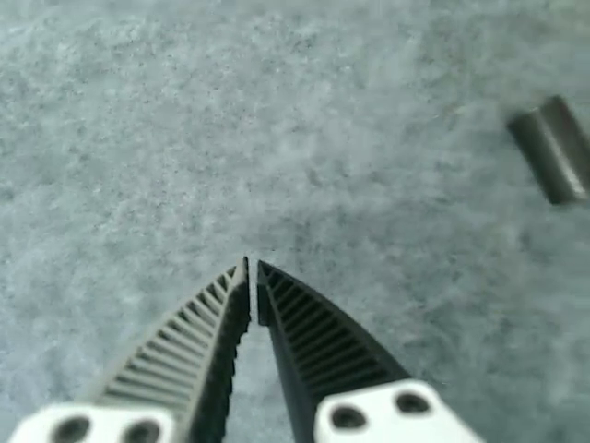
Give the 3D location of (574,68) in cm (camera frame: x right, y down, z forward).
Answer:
(11.7, -6.1, 17.0)

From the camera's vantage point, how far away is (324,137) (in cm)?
18.0

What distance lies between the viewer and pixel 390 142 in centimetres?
17.8

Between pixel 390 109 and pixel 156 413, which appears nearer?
pixel 156 413

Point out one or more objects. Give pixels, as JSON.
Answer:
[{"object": "blurred sleeve", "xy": [553, 149]}]

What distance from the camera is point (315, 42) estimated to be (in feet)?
0.584

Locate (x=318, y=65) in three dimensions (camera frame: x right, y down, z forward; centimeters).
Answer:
(1.4, -6.5, 17.9)

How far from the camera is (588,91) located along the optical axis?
0.170 meters

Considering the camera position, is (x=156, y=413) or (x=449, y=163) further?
(x=449, y=163)

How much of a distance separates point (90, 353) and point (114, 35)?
0.144m

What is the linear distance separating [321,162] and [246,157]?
3.3cm

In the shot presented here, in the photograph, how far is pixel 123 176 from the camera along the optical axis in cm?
18.8

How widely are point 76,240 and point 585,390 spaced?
231mm

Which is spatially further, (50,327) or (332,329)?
(50,327)

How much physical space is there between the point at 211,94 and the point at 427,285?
12.4 cm

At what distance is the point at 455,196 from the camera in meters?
0.177

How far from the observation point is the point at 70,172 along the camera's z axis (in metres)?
0.190

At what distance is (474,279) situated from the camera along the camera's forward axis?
0.177 m
